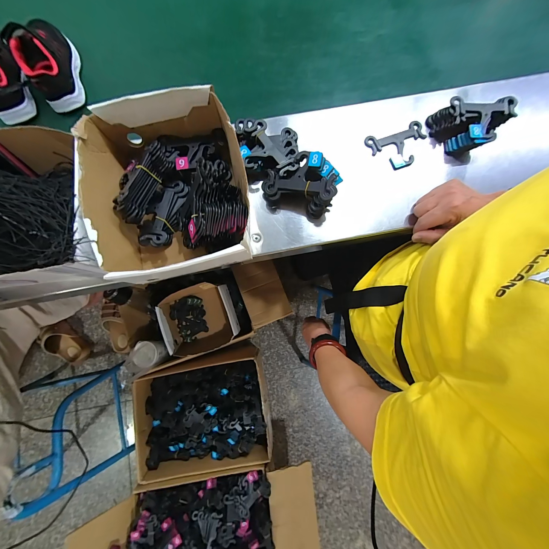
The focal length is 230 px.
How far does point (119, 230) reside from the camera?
0.335m

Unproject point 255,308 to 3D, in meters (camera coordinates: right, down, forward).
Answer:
(-0.069, 0.121, 0.824)

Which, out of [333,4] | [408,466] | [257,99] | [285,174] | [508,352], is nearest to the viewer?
[508,352]

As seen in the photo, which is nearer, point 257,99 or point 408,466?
point 408,466

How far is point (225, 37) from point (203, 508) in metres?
1.181

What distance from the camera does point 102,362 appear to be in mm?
1016

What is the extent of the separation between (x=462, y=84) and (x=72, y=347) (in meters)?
1.498

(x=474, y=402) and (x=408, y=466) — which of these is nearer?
(x=474, y=402)

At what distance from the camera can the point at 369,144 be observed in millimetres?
399

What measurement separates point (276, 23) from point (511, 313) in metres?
0.646

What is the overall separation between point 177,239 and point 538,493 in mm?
406

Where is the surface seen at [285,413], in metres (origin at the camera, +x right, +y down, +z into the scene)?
(0.048, 0.584, 0.978)

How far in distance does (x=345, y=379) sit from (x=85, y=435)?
121.7 cm

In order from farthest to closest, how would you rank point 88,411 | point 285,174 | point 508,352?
point 88,411, point 285,174, point 508,352

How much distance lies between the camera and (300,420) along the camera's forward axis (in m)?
0.977

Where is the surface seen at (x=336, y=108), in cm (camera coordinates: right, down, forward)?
(11.0, -29.6, 41.4)

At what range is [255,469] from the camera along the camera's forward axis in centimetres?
74.4

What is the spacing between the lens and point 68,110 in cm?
43.4

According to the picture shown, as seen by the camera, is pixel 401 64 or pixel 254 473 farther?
pixel 254 473

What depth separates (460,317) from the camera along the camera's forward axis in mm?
180

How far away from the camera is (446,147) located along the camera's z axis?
395 mm

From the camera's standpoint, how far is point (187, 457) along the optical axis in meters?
0.807

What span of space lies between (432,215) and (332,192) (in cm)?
14.9
